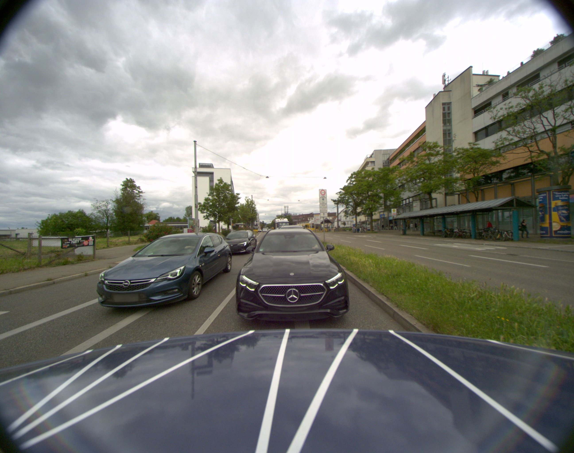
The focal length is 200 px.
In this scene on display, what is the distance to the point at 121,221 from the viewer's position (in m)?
46.1

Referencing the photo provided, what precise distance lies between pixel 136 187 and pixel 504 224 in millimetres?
72856

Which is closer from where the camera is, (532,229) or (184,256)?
(184,256)

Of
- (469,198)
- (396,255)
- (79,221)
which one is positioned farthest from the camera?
(79,221)

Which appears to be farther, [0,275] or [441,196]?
[441,196]

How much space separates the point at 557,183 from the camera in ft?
56.3

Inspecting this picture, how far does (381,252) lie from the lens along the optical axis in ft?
42.7

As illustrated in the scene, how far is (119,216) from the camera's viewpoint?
154 feet

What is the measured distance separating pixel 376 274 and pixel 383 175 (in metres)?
36.5

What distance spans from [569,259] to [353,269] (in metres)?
12.5

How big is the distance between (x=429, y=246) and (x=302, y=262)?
55.8 feet

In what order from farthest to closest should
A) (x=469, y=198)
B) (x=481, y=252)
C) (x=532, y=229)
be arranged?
1. (x=469, y=198)
2. (x=532, y=229)
3. (x=481, y=252)

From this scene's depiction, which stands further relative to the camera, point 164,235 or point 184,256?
point 164,235

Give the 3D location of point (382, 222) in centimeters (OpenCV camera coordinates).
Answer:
(2774, -175, 5905)

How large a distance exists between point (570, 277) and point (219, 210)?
91.8 ft

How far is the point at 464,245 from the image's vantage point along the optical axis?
55.2 ft

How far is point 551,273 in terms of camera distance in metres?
7.11

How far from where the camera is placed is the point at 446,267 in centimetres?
810

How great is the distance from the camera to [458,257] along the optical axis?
10.7m

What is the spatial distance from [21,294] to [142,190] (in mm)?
61196

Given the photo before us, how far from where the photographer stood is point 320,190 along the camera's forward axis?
14.6 m

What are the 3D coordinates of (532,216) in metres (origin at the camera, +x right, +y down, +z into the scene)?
(25.20, -1.30, 20.81)

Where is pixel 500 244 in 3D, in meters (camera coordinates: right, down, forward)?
(17.00, 1.23, 16.14)
